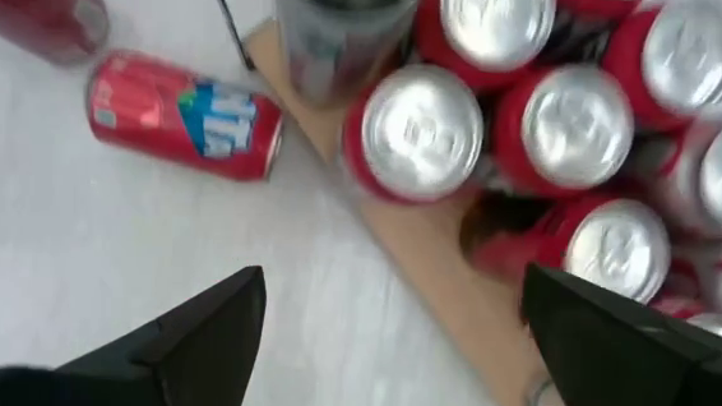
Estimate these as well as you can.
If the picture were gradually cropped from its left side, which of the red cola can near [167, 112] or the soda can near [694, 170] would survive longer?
the soda can

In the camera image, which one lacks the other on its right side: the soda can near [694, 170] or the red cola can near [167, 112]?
the soda can

